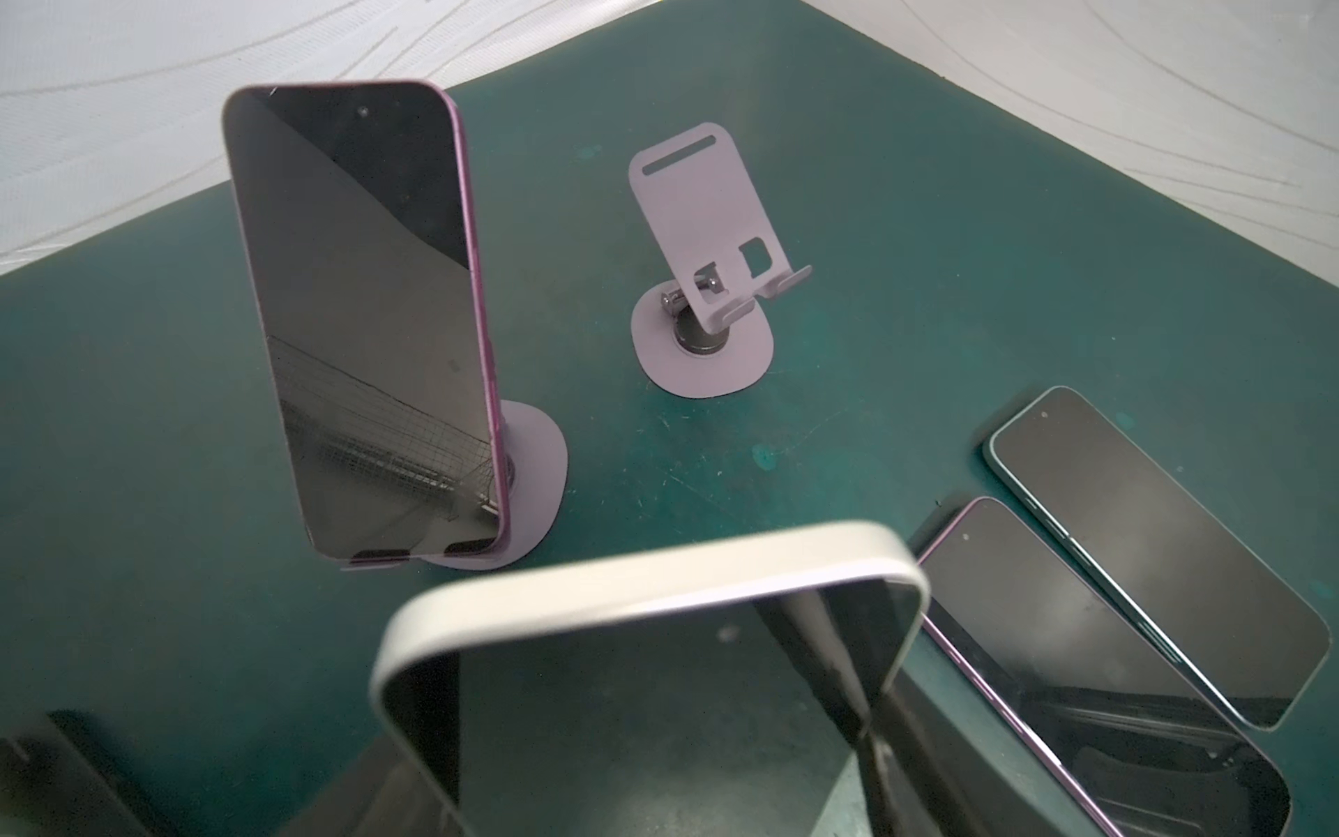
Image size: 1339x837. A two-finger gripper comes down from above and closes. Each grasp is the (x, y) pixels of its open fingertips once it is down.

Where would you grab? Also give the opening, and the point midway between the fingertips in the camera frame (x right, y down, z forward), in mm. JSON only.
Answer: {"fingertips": [[247, 299], [506, 302]], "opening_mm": 86, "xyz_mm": [-95, -32, 158]}

